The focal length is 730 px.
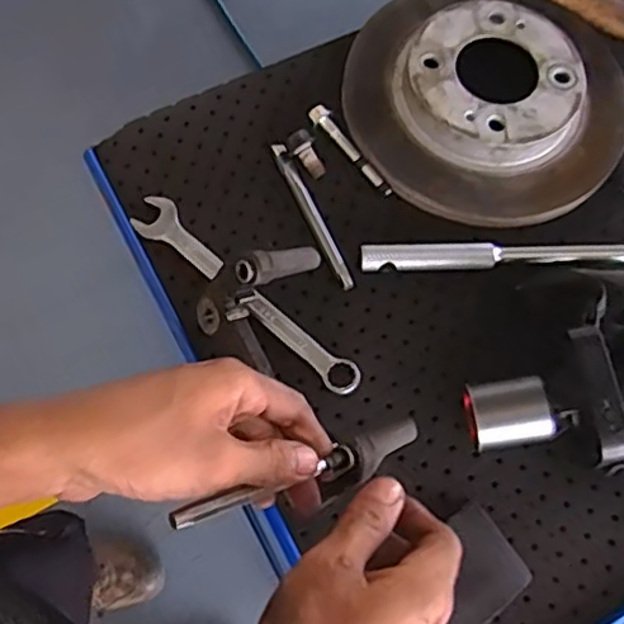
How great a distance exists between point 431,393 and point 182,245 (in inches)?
8.21

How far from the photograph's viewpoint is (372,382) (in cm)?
50.9

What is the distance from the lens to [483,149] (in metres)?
0.54

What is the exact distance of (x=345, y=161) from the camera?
567 millimetres

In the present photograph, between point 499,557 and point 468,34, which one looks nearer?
point 499,557

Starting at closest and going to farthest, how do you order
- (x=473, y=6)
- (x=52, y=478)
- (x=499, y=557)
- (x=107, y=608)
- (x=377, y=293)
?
(x=52, y=478)
(x=499, y=557)
(x=377, y=293)
(x=473, y=6)
(x=107, y=608)

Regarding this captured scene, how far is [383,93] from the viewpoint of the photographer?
1.885 feet

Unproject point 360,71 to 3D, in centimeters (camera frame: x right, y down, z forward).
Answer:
(4.0, -19.5, 58.7)

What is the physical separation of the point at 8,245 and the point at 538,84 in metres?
1.98

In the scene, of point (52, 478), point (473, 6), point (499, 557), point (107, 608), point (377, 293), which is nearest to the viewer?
point (52, 478)

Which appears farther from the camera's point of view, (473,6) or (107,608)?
(107,608)

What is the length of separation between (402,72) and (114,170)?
0.784ft

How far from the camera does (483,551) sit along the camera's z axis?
1.529 feet

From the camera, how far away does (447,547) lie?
369mm

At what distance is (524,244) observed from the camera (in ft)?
1.79

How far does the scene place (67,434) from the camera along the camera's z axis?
1.073 feet

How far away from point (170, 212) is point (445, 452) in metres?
0.26

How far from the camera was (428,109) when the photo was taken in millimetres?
548

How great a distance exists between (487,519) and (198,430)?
0.740ft

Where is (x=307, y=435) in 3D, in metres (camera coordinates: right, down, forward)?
(-0.003, 0.070, 0.417)

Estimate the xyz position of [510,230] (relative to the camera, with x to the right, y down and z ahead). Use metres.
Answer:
(0.150, -0.062, 0.549)

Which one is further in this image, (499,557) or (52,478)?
(499,557)

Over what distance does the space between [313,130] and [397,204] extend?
0.09m
